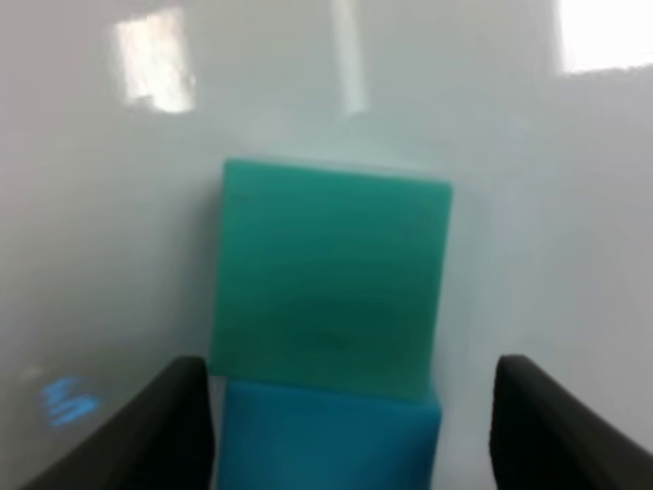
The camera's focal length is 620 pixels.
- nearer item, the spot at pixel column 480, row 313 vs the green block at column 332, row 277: the green block at column 332, row 277
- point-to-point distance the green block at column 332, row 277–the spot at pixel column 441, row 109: 49 mm
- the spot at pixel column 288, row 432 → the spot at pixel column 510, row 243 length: 64 mm
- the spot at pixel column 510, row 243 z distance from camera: 137 mm
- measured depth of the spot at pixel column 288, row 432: 110 mm
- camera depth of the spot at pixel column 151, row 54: 132 mm
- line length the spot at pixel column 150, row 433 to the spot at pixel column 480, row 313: 79 mm
